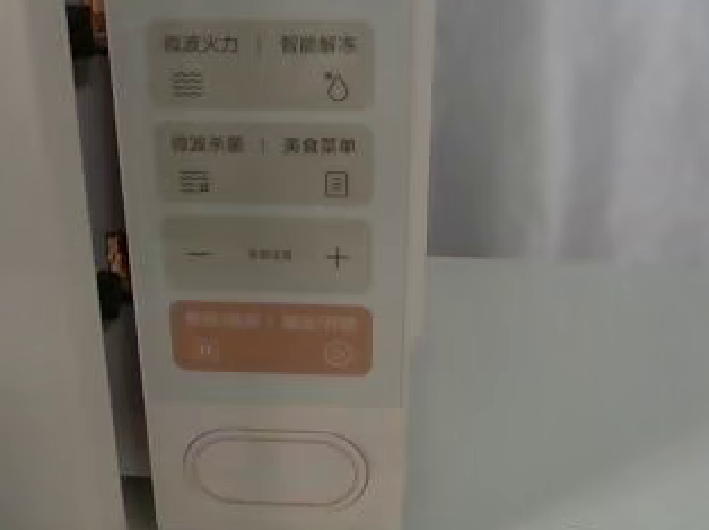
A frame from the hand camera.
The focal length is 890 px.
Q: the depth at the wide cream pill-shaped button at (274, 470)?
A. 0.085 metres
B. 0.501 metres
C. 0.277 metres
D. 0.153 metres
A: C.
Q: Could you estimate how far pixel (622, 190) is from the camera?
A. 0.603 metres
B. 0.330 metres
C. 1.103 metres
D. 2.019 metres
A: A.
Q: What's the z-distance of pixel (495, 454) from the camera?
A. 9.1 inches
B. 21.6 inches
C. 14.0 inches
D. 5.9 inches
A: C.
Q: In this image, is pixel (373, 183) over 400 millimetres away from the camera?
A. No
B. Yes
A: A.
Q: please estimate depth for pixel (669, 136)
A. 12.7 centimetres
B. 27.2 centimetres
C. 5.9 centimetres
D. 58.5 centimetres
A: D.
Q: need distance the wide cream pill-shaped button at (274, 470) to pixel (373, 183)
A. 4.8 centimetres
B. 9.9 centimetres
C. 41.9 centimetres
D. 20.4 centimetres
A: B.
